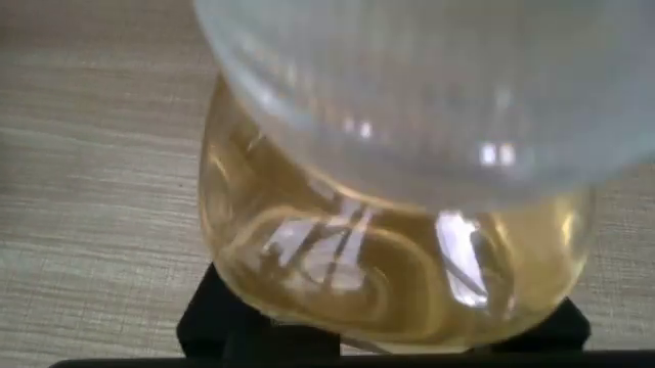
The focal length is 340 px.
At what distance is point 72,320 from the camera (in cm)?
17.7

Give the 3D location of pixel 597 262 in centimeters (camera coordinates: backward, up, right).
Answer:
(-16.9, -4.1, 14.3)

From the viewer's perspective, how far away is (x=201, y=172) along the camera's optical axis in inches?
7.73

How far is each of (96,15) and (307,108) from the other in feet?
0.630

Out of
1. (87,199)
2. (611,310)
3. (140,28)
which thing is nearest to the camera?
(611,310)

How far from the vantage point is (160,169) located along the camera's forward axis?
0.205 metres

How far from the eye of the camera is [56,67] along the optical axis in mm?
242

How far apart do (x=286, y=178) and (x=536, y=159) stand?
0.150 metres

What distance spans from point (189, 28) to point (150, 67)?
4.2 cm

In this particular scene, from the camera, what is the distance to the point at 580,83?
20.7 centimetres

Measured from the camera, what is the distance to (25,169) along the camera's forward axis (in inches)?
8.36

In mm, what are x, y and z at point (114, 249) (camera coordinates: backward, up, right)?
(-189, -38, -118)

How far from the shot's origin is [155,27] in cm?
24.9

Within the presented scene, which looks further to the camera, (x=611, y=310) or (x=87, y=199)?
(x=87, y=199)

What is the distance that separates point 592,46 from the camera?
21.2 cm

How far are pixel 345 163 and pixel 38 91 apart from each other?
0.733ft

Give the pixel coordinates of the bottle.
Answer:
[399,235]
